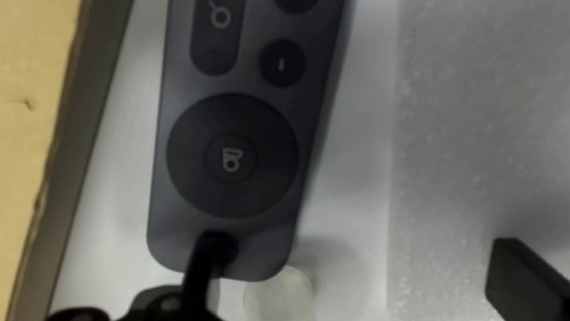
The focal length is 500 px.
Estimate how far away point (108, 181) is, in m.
0.156
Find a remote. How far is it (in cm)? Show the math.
Location: (257, 3)
Edge pixels: (160, 102), (320, 118)
Apparent span = sqrt((320 - 160)**2 + (118 - 102)**2) = 161 px
Actual span ~ 4.6 cm
Depth = focal length * actual span / apparent span = 500 * 4.6 / 161 = 14.3 cm
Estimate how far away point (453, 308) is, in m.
0.171
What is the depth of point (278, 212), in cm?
15.6
